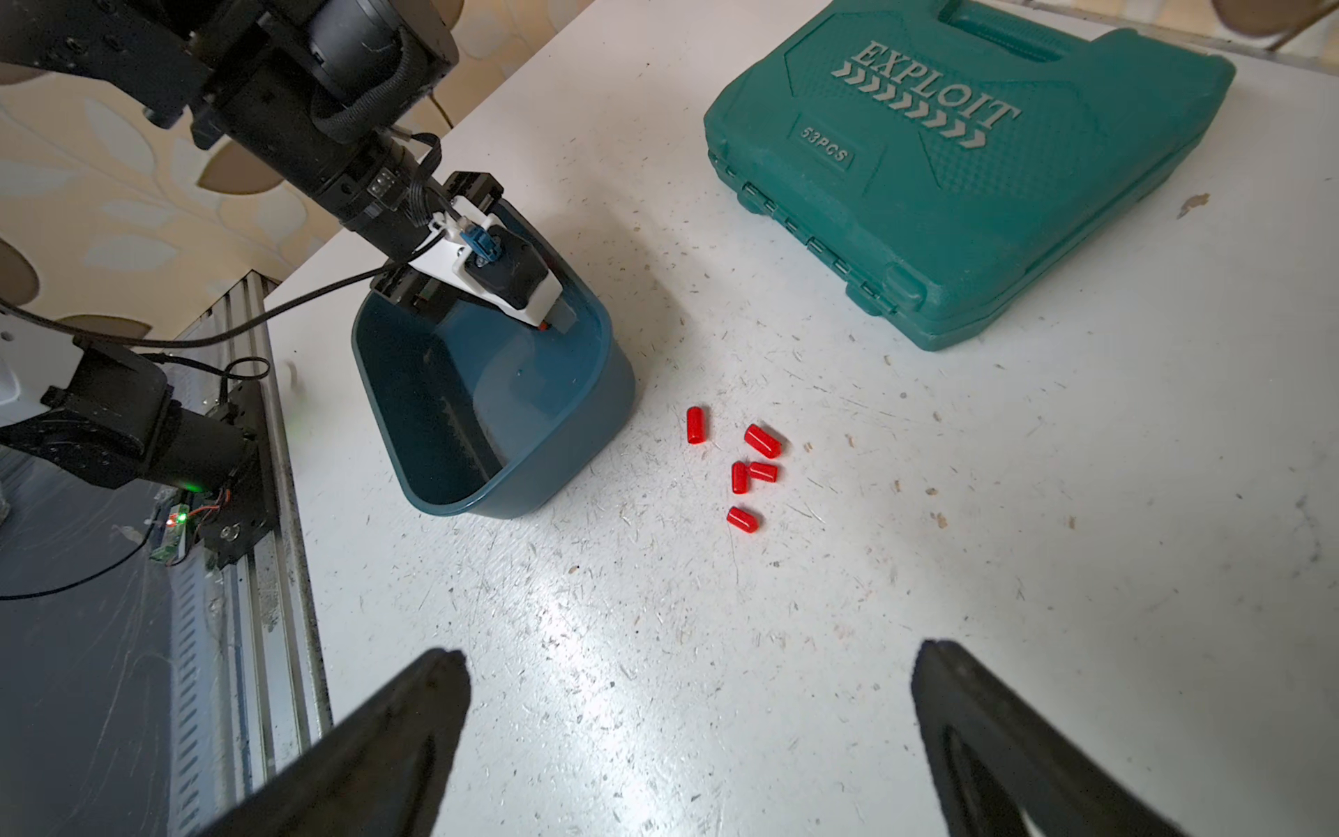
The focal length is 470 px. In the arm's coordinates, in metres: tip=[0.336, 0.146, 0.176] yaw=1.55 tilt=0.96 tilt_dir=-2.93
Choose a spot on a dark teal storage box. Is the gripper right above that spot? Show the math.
Dark teal storage box: pixel (941, 137)
Where the gripper would land: (785, 667)
Error right in the image ≈ 0.117 m
Error up in the image ≈ 0.251 m
Image right, in the arm's axes = (cos(yaw), sin(yaw)) = (cos(1.55), sin(1.55)) = (0.021, 1.000)
Image up, in the arm's axes = (-sin(yaw), cos(yaw)) = (-1.000, 0.021)
Move = error right * image right + error up * image up = 0.117 * (0.021, 1.000) + 0.251 * (-1.000, 0.021) = (-0.249, 0.122) m
Goal = tip + move = (0.336, 0.146) + (-0.249, 0.122) = (0.087, 0.268) m
Distance to move = sqrt((-0.249)^2 + 0.122^2) = 0.277 m
Lined up (within 0.02 m)? 0.277 >= 0.02, so no
